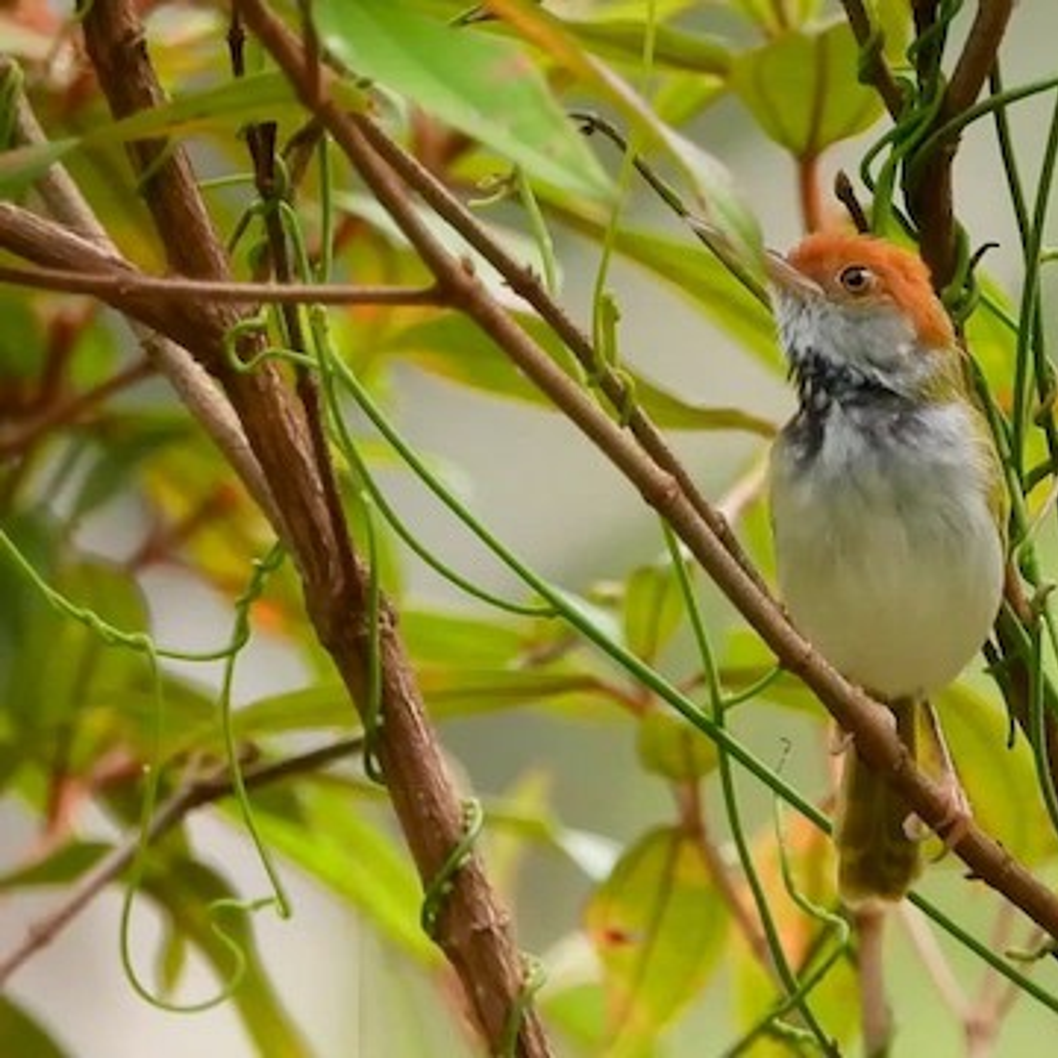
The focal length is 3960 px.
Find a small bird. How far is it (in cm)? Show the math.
Pixel: (880, 515)
Opposite edges: (862, 239), (903, 891)
Size in the image = √((903 − 862)² + (891 − 239)²) = 653 px
Real size ≈ 11.1 cm
Depth = focal length × real size ÷ size in the image = 3960 × 11.1 ÷ 653 = 67.3 cm
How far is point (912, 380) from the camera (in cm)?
69.6
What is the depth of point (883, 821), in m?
0.62
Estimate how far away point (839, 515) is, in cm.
66.8
